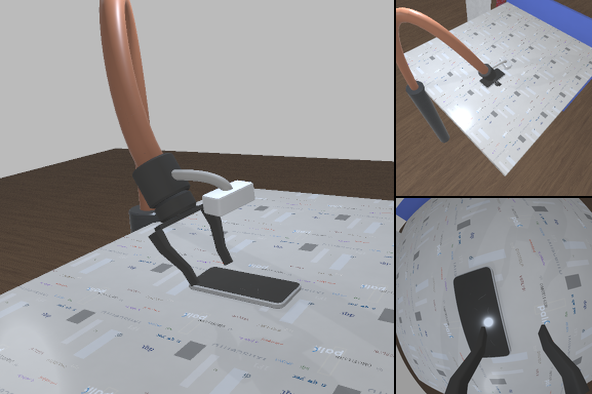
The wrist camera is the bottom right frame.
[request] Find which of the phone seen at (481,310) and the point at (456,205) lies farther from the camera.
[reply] The point at (456,205) is the more distant one.
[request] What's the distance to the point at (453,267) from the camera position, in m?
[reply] 0.16 metres or so.
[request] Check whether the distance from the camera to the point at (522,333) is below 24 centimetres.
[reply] yes
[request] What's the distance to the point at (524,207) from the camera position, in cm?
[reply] 13 centimetres or so.
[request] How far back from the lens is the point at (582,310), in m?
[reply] Approximately 0.11 metres.
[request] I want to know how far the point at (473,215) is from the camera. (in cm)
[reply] 15 centimetres, roughly.
